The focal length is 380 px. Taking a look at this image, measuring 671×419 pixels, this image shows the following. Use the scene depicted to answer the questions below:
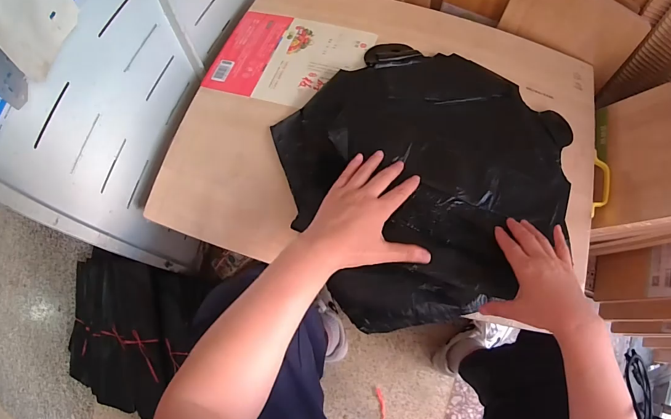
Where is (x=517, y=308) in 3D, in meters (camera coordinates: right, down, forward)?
(0.196, 0.113, 0.374)

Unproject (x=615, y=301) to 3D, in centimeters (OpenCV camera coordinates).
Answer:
(54.3, 19.2, 58.2)

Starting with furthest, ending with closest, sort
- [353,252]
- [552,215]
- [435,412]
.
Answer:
[435,412]
[552,215]
[353,252]

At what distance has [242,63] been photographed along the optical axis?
0.60m

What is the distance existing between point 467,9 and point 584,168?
39.5 cm

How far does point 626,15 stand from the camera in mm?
449

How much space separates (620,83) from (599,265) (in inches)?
16.06

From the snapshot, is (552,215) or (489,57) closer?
(552,215)

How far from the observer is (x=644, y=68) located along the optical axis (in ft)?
1.76

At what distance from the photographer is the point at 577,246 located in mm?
464

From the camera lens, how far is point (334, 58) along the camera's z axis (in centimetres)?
58.9

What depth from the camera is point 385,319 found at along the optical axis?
1.528 feet

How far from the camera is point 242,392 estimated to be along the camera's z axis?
0.32 m

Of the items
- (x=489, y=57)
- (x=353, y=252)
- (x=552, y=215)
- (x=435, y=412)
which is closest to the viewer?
(x=353, y=252)

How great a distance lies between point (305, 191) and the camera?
0.49 metres

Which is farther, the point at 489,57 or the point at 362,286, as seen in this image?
the point at 489,57

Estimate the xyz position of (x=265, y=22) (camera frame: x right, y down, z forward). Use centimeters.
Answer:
(-14.4, -33.4, 62.4)

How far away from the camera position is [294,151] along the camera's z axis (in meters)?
0.52

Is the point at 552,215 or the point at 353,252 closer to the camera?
the point at 353,252

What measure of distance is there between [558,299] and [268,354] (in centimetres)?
29.8

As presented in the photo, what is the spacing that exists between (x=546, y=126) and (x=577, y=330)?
1.168 ft

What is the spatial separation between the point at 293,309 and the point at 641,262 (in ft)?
2.14

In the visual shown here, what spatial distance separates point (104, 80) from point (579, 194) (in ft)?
2.36
